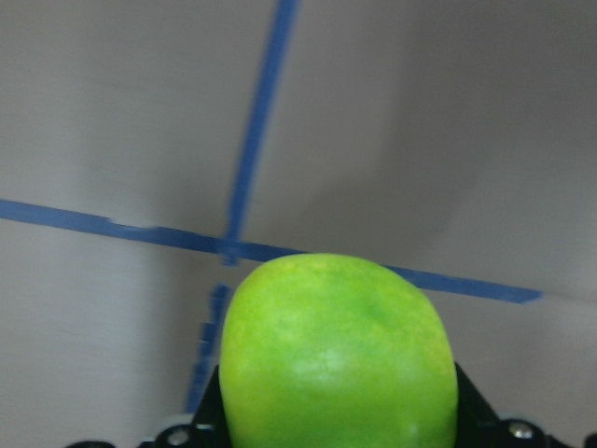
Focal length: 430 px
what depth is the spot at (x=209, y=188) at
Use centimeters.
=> 22.1 centimeters.
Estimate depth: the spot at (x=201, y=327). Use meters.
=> 0.241 meters.
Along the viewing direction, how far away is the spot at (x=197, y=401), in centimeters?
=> 25.4 centimeters.
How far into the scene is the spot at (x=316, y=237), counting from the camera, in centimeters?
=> 23.2 centimeters.
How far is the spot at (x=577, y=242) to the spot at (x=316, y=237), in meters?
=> 0.151 meters.
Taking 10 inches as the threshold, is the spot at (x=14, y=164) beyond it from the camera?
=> Nope.
